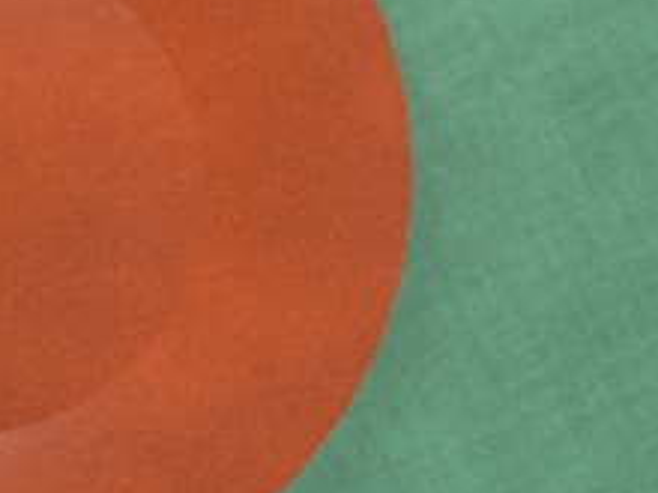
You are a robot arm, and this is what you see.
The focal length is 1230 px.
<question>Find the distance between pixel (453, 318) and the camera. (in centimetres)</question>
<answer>approximately 33.3 centimetres</answer>
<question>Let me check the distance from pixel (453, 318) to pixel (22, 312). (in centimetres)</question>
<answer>approximately 11.3 centimetres</answer>
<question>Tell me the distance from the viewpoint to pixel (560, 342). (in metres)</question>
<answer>approximately 0.340 metres</answer>
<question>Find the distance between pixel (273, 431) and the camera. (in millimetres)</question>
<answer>approximately 318 millimetres</answer>
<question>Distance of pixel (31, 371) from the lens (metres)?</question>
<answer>approximately 0.312 metres</answer>
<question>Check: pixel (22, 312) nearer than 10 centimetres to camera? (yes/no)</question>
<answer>no</answer>
